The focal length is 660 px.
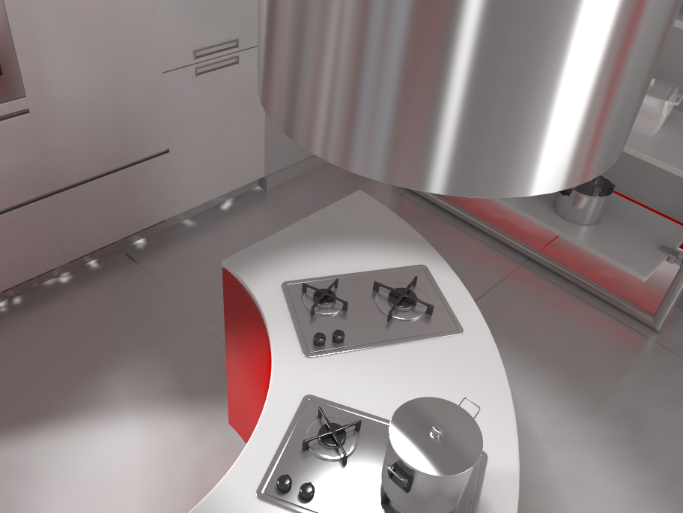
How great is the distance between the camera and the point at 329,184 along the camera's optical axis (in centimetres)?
396

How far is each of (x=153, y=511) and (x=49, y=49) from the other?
1733mm

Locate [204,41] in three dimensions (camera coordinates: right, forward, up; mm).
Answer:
(-622, 3039, 971)

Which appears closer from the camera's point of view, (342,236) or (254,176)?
(342,236)

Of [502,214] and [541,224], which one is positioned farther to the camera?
[502,214]

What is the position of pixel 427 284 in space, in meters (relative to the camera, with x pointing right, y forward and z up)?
(0.26, 1.96, -0.08)

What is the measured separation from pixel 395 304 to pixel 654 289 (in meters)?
2.19

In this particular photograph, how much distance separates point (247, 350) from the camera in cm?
207

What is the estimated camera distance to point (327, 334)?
177 centimetres

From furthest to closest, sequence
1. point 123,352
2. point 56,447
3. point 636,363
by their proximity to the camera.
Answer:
point 636,363 > point 123,352 > point 56,447

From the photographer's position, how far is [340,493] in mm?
1406

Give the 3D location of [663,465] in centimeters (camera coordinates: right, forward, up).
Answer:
(128, 259, -83)

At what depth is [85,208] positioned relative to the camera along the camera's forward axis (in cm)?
301

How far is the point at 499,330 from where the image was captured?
311 cm

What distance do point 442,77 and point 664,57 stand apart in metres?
2.61

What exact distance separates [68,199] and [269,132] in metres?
1.16

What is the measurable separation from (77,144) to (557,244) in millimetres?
2504

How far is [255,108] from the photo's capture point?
3.48 metres

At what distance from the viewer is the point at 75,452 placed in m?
2.43

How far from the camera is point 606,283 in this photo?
136 inches

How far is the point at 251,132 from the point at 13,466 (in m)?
1.96

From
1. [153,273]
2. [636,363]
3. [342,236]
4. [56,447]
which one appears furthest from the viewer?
[153,273]

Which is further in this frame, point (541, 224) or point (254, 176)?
point (254, 176)
